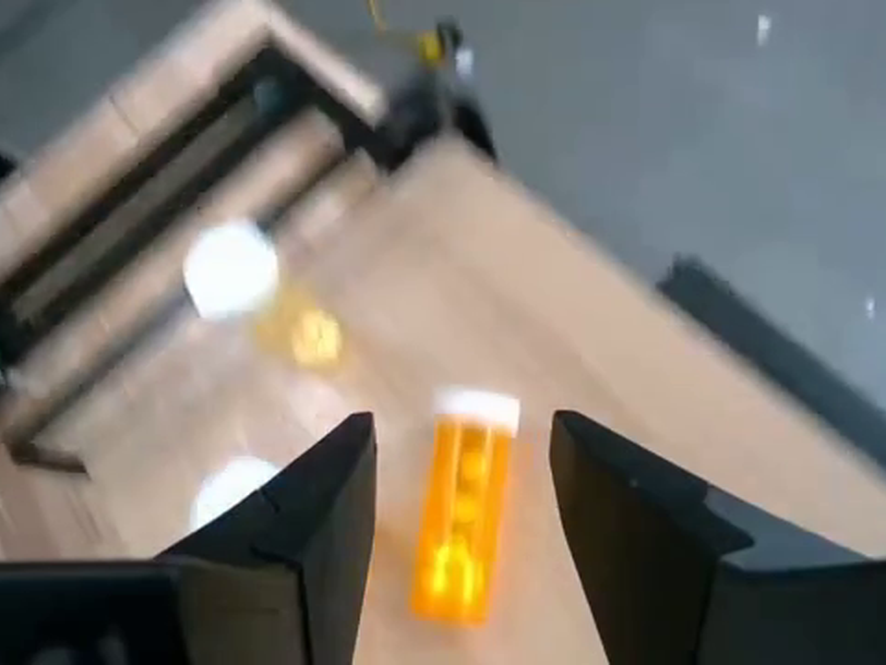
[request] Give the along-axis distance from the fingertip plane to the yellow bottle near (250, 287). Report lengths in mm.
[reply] 63 millimetres.
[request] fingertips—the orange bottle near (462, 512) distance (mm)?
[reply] 74 millimetres.
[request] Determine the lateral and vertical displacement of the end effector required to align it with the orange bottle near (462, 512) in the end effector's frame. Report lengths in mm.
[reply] Right: 3 millimetres / down: 55 millimetres.
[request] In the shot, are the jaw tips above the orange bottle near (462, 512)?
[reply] Yes.
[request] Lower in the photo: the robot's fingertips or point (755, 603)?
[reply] Point (755, 603).
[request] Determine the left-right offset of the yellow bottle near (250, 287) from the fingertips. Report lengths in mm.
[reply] Left: 57 millimetres.
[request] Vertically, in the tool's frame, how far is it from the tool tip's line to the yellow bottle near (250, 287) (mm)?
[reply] Up: 9 millimetres.
